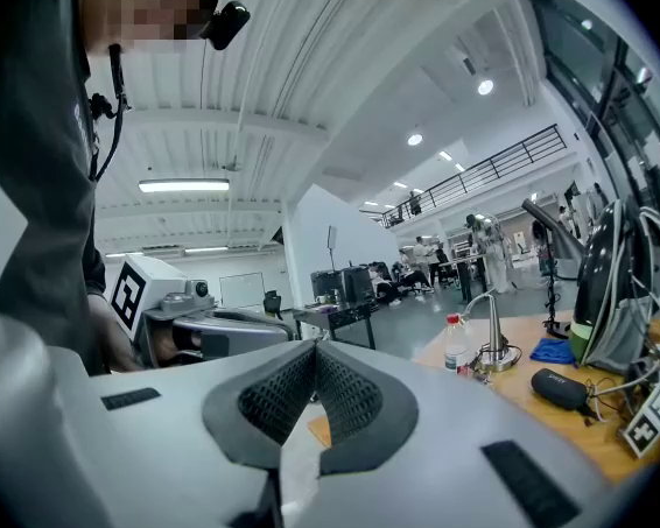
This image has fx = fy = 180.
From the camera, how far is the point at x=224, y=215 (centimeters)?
337.9 centimeters or so.

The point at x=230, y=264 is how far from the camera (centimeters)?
Approximately 443.2 centimeters.

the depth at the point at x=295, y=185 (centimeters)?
I'd say 270.0 centimeters.

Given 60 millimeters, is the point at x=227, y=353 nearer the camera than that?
no

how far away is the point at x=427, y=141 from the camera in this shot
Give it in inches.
Maybe 139.7 inches.

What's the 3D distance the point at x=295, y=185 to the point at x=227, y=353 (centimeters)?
Approximately 294.8 centimeters.

